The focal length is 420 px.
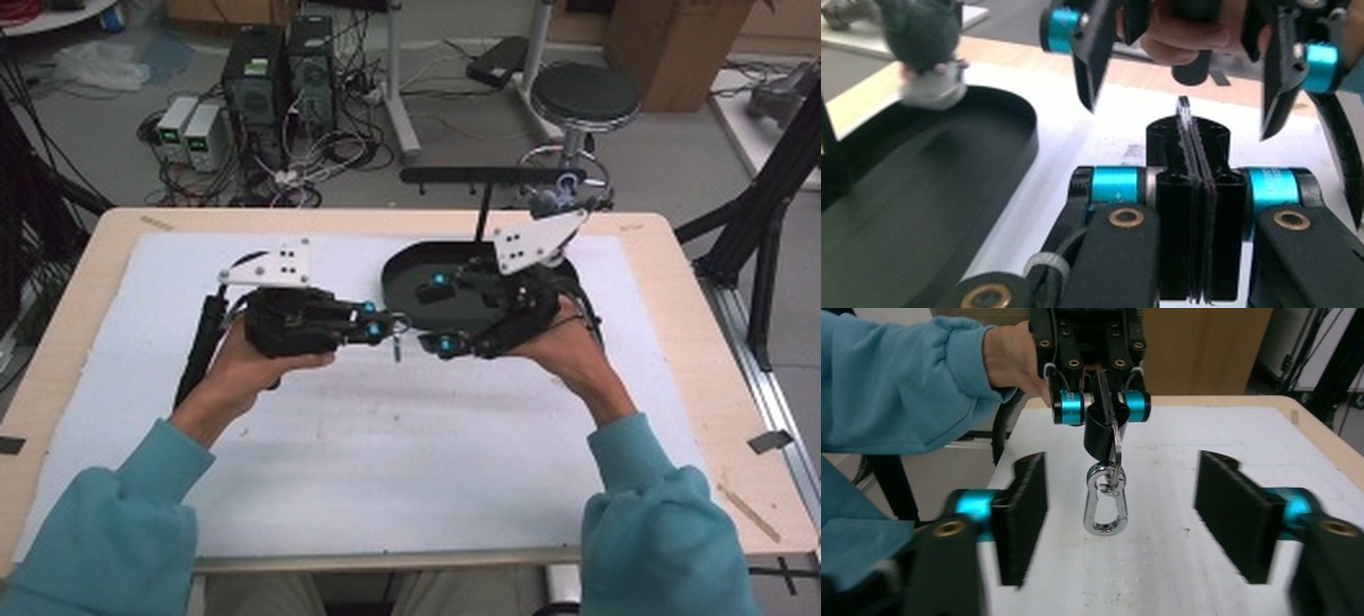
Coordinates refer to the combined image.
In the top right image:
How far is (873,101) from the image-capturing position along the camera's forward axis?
527mm

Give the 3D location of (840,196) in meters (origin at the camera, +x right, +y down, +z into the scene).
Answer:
(-0.206, 0.034, 0.373)

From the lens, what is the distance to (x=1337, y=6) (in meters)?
0.140

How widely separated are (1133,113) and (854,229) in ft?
0.948

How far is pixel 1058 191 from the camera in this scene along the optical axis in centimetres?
38.0

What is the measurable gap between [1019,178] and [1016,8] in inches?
96.30

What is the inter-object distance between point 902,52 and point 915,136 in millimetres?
93

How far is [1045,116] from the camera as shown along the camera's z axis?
0.480 metres

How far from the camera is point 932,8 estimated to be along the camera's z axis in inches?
15.02

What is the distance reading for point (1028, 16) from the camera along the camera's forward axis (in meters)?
2.519

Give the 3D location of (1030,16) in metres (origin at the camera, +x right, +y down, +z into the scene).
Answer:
(-0.368, -0.831, 2.521)

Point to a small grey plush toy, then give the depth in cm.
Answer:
[922,31], 37.7 cm

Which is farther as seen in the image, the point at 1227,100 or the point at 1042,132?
the point at 1227,100

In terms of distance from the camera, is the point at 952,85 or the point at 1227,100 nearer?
the point at 952,85

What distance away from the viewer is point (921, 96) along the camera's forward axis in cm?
40.5

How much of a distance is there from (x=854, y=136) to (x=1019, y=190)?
0.506ft

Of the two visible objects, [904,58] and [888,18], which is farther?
[904,58]

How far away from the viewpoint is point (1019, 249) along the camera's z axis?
12.98 inches
